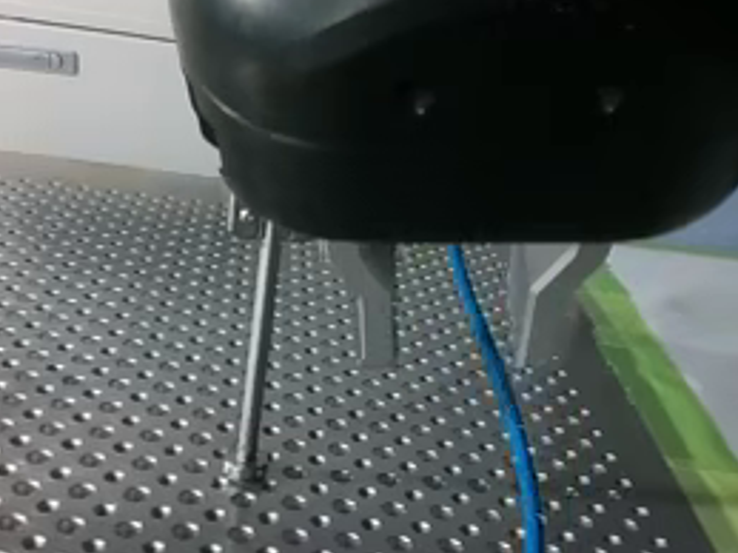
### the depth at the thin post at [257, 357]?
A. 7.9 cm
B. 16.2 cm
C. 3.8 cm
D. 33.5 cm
D.

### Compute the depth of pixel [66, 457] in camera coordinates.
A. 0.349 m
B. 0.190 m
A.

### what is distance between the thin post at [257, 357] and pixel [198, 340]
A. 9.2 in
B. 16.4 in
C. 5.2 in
C.

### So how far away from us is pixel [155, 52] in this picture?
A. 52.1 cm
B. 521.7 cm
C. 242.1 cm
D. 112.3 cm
D.

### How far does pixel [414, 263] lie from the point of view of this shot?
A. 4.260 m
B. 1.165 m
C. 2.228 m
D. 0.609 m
D.

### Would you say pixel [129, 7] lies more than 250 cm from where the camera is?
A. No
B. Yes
A.

